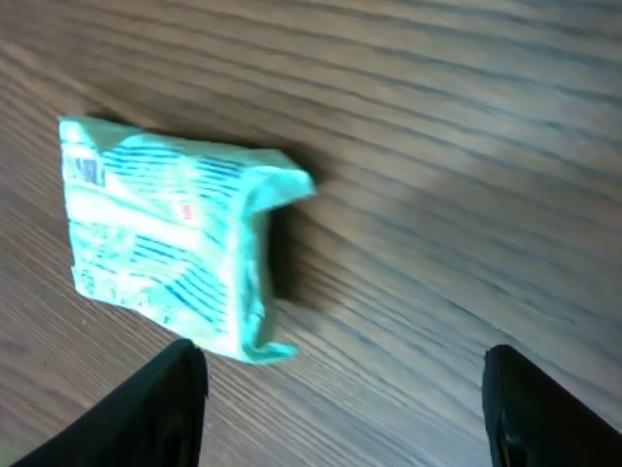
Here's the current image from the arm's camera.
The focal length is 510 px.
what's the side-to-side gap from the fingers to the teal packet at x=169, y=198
Left 6.4 centimeters.
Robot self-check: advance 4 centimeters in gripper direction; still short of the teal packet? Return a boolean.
True
